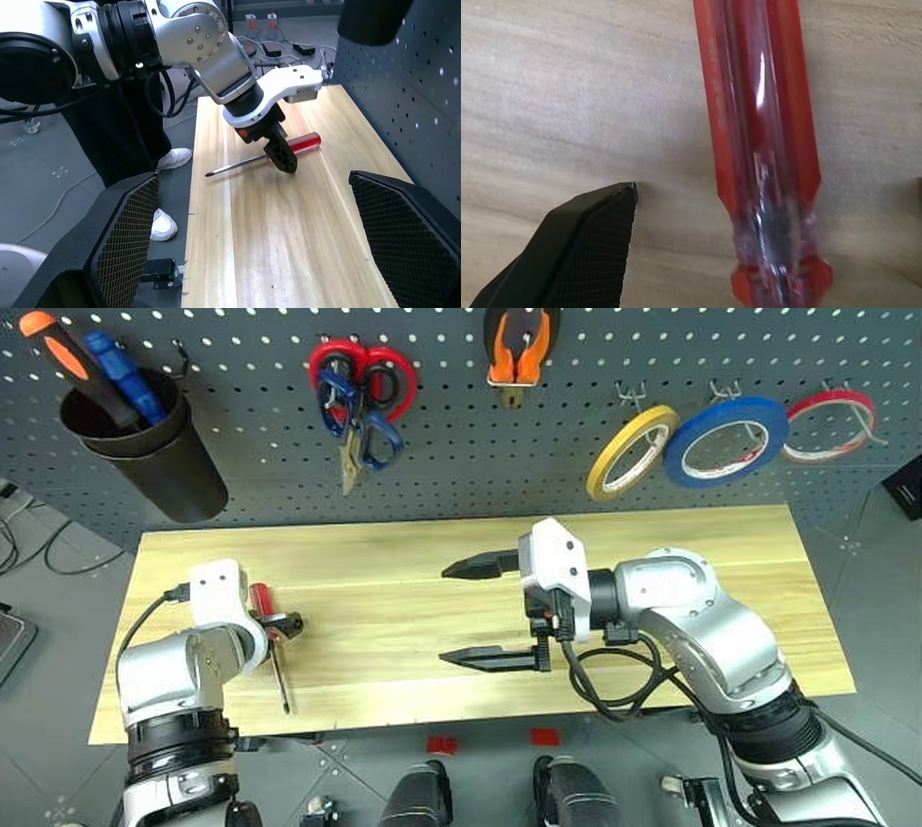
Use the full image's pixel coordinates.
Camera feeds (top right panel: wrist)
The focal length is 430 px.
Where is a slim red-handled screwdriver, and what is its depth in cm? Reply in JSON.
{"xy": [758, 131], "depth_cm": 9.1}
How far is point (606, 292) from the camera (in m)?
0.080
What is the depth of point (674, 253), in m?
0.107
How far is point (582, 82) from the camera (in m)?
0.108
